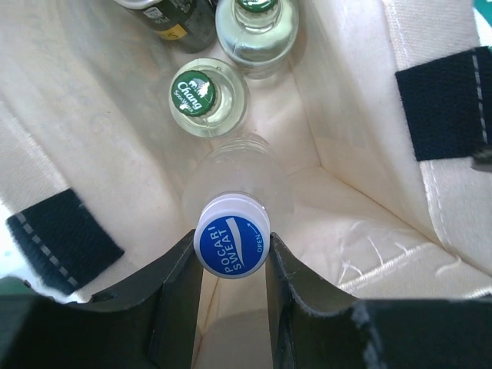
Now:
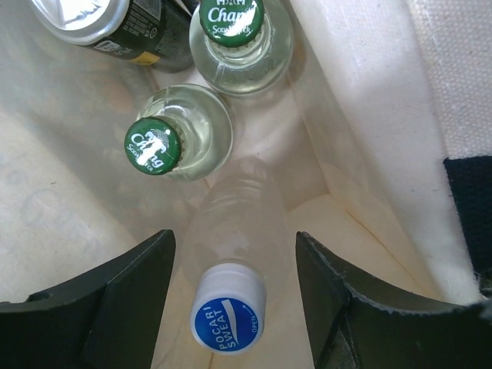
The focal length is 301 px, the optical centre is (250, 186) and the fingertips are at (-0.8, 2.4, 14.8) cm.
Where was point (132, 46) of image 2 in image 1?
[170, 16]
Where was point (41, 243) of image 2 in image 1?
[104, 148]
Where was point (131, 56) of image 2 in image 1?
[165, 27]
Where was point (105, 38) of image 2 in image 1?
[154, 4]
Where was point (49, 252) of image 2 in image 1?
[109, 155]
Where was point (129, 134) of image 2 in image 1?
[176, 82]
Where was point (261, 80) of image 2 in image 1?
[271, 52]
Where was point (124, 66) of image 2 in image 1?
[151, 42]
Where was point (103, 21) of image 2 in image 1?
out of view
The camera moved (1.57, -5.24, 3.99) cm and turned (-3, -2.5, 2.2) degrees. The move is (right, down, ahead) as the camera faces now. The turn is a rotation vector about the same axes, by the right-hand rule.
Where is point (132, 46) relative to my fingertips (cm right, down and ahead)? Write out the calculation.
Match in image 1: (170, 16)
Lens distortion: small
Without the rotation = (170, 16) rotated by (3, 2.5, -2.2) degrees = (175, 0)
Disparity in y = 0 - 46 = -46 px
Pixels from centre = 0 - 186 = -186 px
Depth = (focal length * move down - pixels from centre * move ahead) / disparity = (301 * (-5.24) - (-186) * 3.99) / (-46) = (-1577.24 - (-742.14)) / (-46) = -835.1 / (-46) = 18.2 cm
Right of the camera: about -7.3 cm
Down from the camera: about -8.6 cm
From the fingertips = (right, down, depth) - fingertips = (-7.3, -8.6, 18.2) - (-0.8, 2.4, 14.8) = (-6.5, -11.0, 3.4) cm
Between the fingers? no
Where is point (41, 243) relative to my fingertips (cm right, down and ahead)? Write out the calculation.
Match in image 1: (104, 148)
Lens distortion: small
Without the rotation = (104, 148) rotated by (3, 2.5, -2.2) degrees = (117, 138)
Disparity in y = 138 - 243 = -105 px
Pixels from centre = 138 - 186 = -48 px
Depth = (focal length * move down - pixels from centre * move ahead) / disparity = (301 * (-5.24) - (-48) * 3.99) / (-105) = (-1577.24 - (-191.52)) / (-105) = -1385.72 / (-105) = 13.2 cm
Right of the camera = (x - centre x) * depth / focal length = (41 - 250) * 13.2 / 301 = -9.2 cm
Down from the camera = (y - centre y) * depth / focal length = (243 - 186) * 13.2 / 301 = 2.5 cm
From the fingertips = (right, down, depth) - fingertips = (-9.2, 2.5, 13.2) - (-0.8, 2.4, 14.8) = (-8.4, 0.1, -1.6) cm
Between the fingers? no
